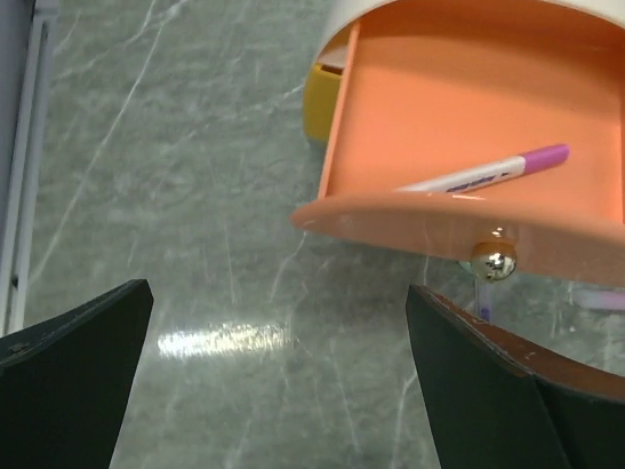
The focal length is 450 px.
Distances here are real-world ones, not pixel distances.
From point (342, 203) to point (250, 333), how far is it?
0.729 feet

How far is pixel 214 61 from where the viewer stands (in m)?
0.503

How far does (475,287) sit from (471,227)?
0.243 metres

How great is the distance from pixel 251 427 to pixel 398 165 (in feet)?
0.840

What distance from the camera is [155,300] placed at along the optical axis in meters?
0.409

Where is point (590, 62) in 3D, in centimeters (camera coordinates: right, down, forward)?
(18.5, -11.5, 30.3)

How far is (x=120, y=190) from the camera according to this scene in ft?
1.450

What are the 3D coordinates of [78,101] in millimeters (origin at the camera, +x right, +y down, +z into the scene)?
(-253, -144, 472)

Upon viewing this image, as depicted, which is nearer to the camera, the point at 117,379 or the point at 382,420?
the point at 117,379

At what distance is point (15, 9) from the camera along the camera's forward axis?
1.709ft

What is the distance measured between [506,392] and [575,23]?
30.4 cm

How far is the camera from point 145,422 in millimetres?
375

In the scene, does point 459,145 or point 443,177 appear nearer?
point 443,177

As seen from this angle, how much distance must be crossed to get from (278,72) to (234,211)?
0.571ft

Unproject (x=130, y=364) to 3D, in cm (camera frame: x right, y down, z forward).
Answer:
(-5.4, 3.9, 13.0)

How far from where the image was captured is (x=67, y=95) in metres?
0.473

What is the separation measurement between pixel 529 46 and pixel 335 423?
0.328m

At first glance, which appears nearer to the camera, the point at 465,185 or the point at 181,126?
the point at 465,185

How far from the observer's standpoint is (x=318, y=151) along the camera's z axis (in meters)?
0.475

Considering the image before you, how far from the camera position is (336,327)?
0.416 metres

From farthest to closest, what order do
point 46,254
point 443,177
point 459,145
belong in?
1. point 46,254
2. point 459,145
3. point 443,177

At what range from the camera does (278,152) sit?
0.471 meters

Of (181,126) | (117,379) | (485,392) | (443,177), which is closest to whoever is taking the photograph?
(485,392)
